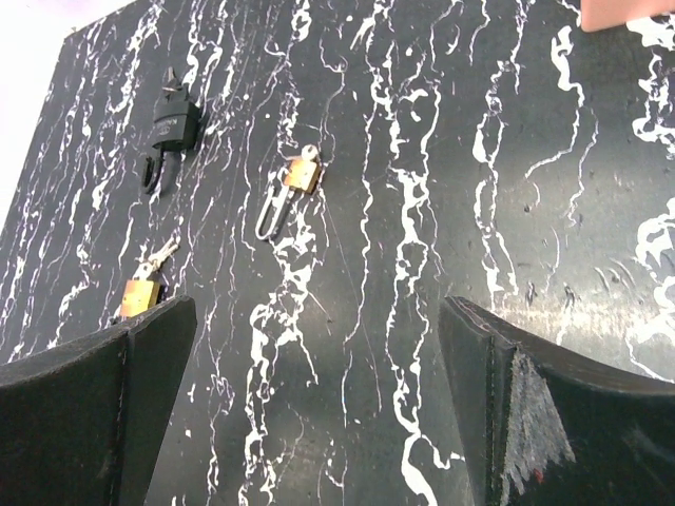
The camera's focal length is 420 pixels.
Input: How far are you from the black lock at 176,115? Measure from the fingertips. Measure in inches.
Output: ~16.0 in
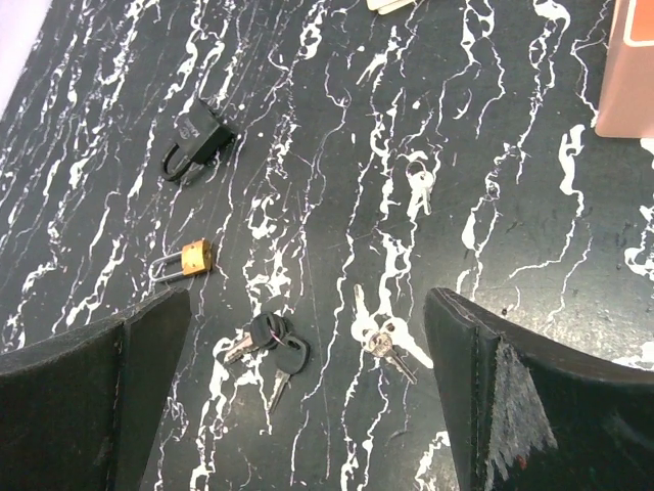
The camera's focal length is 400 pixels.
Input: How far are you from the black lock? Measure from the fingertips. Measure in inches.
Output: ~12.1 in
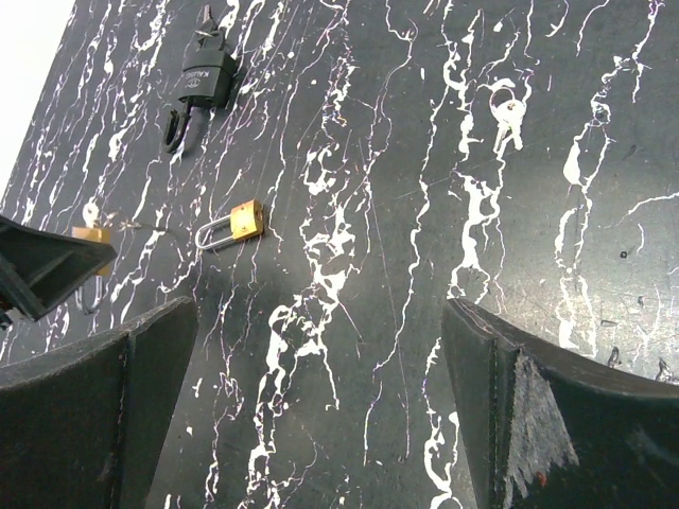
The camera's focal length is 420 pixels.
Input: How far are you from the black lock? Measure from the fingertips. Measure in inches.
Output: ~13.8 in
